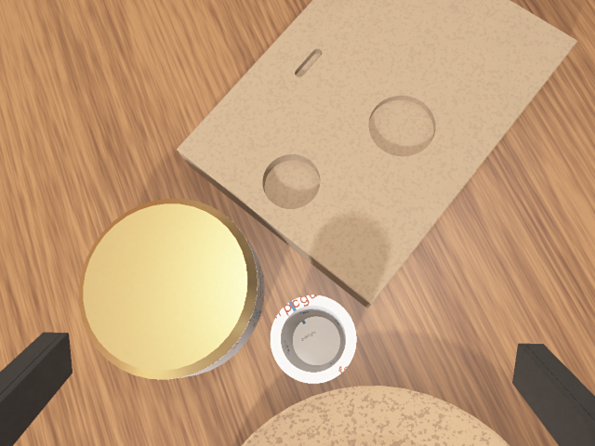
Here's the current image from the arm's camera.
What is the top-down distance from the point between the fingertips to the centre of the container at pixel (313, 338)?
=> 0.7 cm
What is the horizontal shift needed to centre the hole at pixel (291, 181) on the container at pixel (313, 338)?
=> 7.8 cm
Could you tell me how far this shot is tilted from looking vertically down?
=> 15 degrees
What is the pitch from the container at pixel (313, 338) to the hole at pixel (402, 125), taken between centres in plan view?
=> 11.5 cm
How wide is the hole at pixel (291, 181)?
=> 2.9 cm
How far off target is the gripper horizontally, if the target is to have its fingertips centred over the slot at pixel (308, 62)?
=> 14.9 cm
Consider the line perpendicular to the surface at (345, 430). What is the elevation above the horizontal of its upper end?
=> 63 degrees
